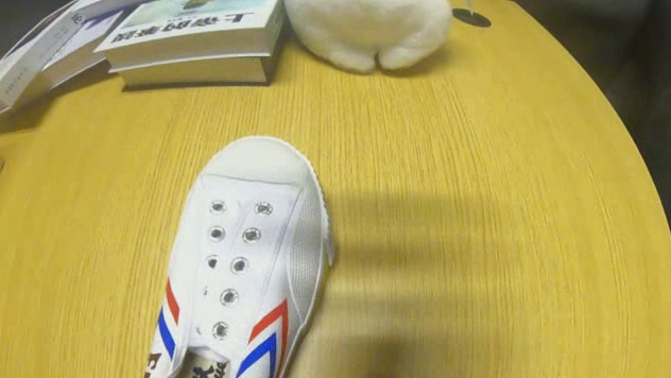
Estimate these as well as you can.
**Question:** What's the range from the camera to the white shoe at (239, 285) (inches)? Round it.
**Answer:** Roughly 6in from the viewpoint.

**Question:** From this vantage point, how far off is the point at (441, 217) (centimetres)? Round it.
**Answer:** 24cm.

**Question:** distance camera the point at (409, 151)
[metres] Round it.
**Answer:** About 0.27m.

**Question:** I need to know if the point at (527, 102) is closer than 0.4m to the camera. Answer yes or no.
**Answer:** Yes.

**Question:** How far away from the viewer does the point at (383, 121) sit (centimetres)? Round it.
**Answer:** Roughly 28cm from the viewpoint.

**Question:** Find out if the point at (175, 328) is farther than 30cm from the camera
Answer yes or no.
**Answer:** No.

